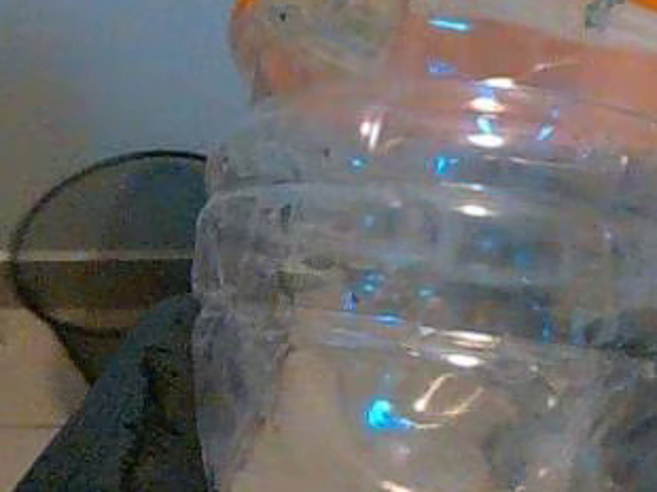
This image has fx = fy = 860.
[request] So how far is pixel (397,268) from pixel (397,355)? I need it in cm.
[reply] around 0.7 cm
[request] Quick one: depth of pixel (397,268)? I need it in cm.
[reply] around 6.5 cm
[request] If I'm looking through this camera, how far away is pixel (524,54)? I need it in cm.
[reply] around 6.8 cm
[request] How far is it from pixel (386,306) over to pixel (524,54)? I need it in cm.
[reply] around 2.3 cm
